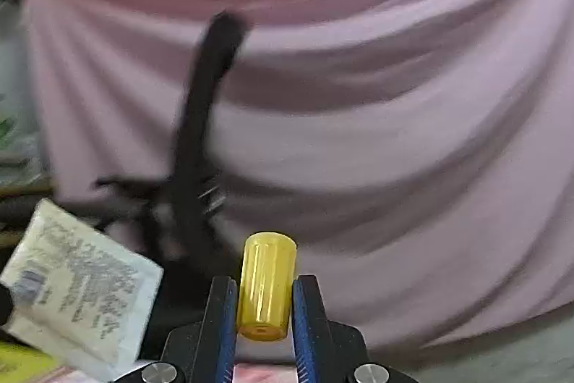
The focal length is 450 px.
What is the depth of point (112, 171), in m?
1.174
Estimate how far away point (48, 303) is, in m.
0.150
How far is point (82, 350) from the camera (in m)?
0.150
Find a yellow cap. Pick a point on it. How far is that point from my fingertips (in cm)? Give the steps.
Where the fingertips would meet: at (261, 295), depth ≈ 12.9 cm
Yellow cap: at (266, 287), depth ≈ 11.6 cm
Ahead = object depth - fingertip depth = 11.6 - 12.9 = -1.3 cm
Right of the fingertips ≈ 0.1 cm
Down from the fingertips ≈ -0.6 cm
Distance = √(ahead² + right² + down²) = √((-1.3)² + 0.1² + (-0.6)²) = 1.4 cm
